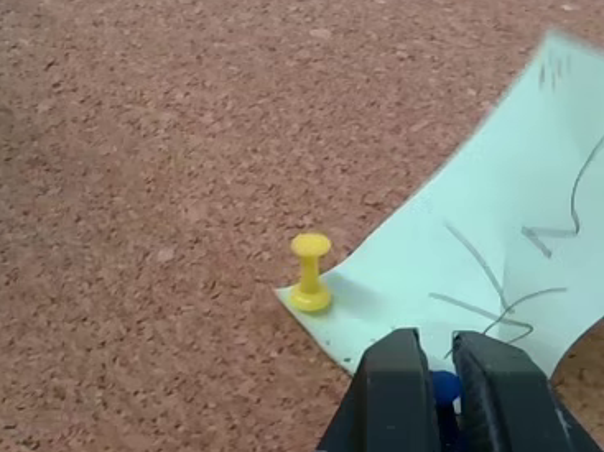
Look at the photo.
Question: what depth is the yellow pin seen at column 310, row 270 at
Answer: About 11.1 cm.

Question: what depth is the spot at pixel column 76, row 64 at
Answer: About 17.8 cm.

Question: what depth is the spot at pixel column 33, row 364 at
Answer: About 11.2 cm.

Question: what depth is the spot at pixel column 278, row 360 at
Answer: About 11.0 cm.

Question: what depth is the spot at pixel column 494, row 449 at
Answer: About 6.5 cm.

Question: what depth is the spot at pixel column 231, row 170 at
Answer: About 14.5 cm.

